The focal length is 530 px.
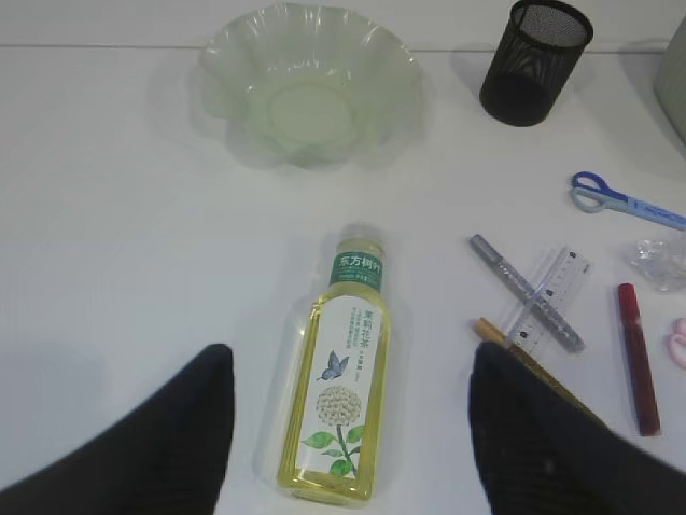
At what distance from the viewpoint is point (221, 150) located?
20.39 inches

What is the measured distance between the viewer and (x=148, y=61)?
0.57 metres

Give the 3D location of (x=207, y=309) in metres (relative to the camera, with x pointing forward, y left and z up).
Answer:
(0.430, 0.110, -0.042)

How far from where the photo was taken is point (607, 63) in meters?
0.66

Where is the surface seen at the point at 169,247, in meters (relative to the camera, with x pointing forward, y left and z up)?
(0.456, 0.149, 0.009)

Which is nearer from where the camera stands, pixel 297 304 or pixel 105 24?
pixel 297 304

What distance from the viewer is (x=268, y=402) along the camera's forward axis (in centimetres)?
39.8

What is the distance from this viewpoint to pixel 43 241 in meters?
0.45

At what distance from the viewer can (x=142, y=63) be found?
56.9 centimetres

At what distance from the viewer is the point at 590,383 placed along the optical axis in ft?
1.43

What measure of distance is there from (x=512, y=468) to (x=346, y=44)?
545mm

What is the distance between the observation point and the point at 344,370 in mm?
352

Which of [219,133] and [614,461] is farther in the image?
[219,133]

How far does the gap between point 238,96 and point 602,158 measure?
39.0 cm

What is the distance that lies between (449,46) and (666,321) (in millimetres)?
388

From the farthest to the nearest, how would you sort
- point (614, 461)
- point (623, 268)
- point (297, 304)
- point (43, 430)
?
point (623, 268) → point (297, 304) → point (43, 430) → point (614, 461)

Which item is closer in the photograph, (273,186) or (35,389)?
(35,389)

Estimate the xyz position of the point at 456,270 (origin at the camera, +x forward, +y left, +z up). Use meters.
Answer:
(0.476, -0.101, -0.012)

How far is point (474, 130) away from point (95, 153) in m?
0.39

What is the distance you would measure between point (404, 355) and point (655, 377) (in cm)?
20.9

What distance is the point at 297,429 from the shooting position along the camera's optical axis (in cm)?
33.6

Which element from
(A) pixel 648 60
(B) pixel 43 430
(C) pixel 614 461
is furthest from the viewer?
(A) pixel 648 60

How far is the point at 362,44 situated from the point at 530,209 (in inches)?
9.78
